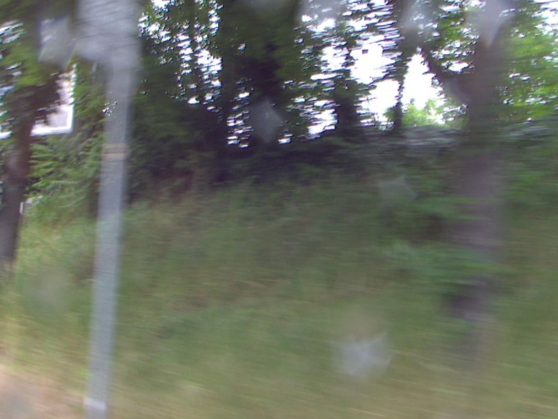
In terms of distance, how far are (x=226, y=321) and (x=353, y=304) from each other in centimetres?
139

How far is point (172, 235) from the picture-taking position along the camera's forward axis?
338 inches

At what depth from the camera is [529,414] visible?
4144 millimetres

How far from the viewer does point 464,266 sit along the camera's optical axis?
4.54 metres

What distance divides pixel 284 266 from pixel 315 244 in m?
0.68

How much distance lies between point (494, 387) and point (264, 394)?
1566 mm

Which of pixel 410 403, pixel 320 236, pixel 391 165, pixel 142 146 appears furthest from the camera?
pixel 142 146

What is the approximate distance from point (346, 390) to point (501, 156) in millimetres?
2013

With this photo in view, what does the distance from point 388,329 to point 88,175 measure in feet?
28.9

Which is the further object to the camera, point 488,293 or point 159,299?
point 159,299

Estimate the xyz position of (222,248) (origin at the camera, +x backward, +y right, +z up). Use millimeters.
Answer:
(-8390, -744, -493)

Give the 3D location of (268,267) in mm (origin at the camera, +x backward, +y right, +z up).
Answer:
(-7827, -141, -688)

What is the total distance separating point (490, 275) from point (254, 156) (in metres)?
7.42

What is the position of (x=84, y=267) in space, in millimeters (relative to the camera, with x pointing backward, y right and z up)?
(-9436, -2935, -832)

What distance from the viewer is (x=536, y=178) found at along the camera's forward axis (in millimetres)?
8620

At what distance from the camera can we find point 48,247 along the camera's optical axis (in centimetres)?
1044

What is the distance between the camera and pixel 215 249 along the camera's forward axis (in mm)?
8308

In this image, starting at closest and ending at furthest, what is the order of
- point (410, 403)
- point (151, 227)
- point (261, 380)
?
point (410, 403) → point (261, 380) → point (151, 227)

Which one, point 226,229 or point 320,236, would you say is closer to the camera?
point 320,236

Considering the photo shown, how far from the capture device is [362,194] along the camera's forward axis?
8.20 meters

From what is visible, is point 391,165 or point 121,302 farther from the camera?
point 391,165

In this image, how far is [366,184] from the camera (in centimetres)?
998

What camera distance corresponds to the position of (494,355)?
14.7 feet
